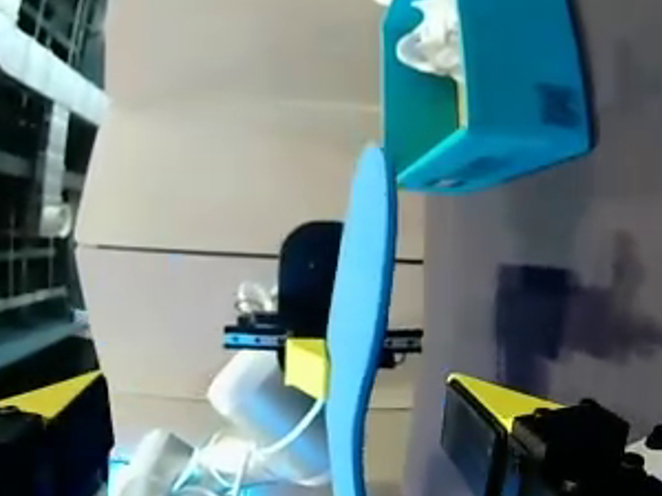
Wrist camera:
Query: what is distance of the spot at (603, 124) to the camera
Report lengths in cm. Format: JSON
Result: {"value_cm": 37.9}
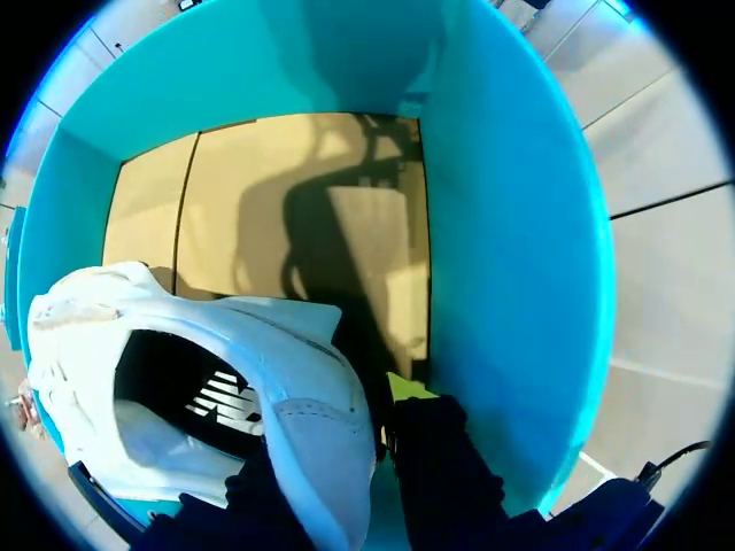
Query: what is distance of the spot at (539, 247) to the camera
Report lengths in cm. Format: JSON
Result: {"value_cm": 6.2}
